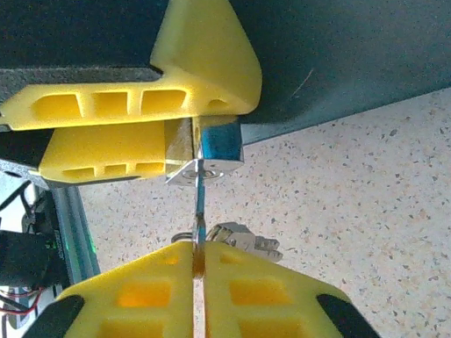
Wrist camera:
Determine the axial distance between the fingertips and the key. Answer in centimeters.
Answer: 1.3 centimetres
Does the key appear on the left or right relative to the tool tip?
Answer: right
